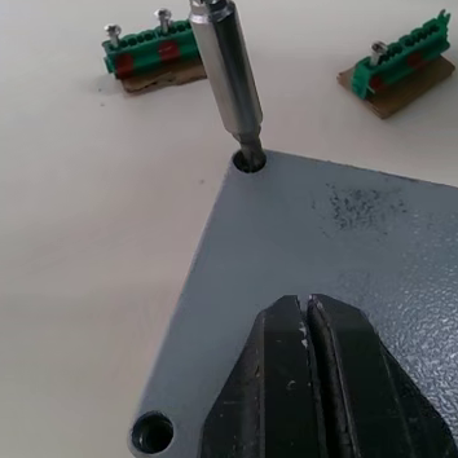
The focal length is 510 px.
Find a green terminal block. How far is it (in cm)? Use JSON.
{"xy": [391, 62], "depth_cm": 18.6}
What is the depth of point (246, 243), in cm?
10.7
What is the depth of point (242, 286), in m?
0.103
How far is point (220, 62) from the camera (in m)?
0.094
